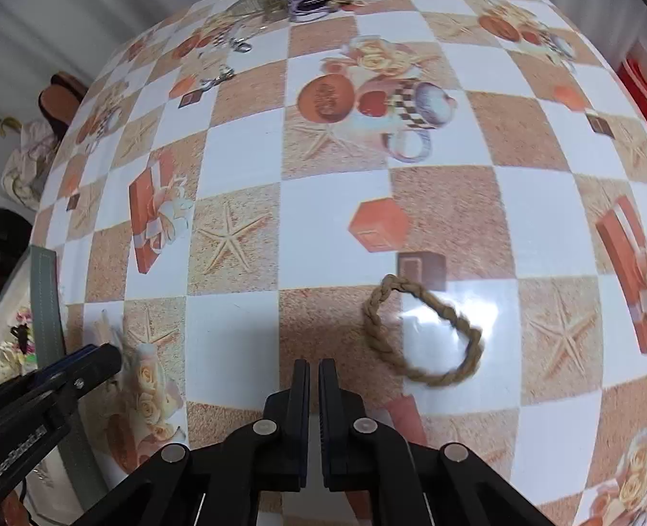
### How far from the camera would you say the spot at <274, 282> is?
[1] 111 mm
[2] 157 mm
[2] 157 mm

### What is the distance between the camera and the spot at <243, 60>?
[1] 580 mm
[2] 359 mm
[3] 937 mm
[4] 222 mm
[4] 222 mm

### If I drew a straight line from the spot at <496, 248> to the spot at <243, 60>, how long would it be?
[1] 75 mm
[2] 140 mm
[3] 41 mm
[4] 259 mm
[4] 259 mm

### How far back from the lens is the spot at <496, 248>?
[1] 428 mm
[2] 241 mm
[3] 135 mm
[3] 135 mm

